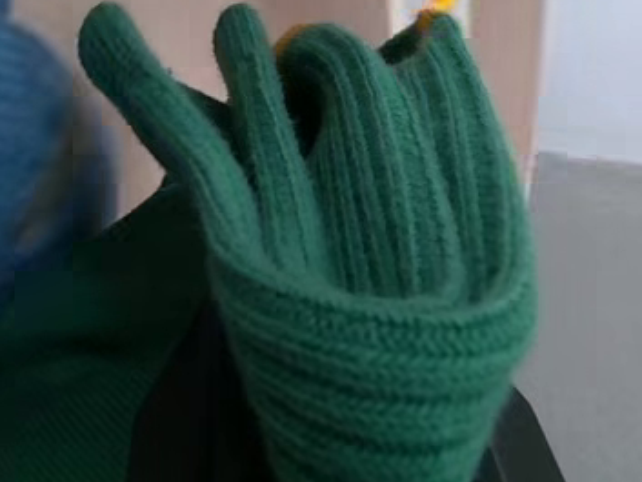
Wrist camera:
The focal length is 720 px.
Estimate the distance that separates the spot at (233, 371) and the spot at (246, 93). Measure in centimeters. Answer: approximately 2.7 cm
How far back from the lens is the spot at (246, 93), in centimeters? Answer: approximately 7.1 cm
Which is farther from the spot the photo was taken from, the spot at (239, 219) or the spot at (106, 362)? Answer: the spot at (106, 362)
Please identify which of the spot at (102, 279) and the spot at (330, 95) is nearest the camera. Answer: the spot at (330, 95)
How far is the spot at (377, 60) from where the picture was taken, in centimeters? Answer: approximately 7.2 cm
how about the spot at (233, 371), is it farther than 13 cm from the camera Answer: no
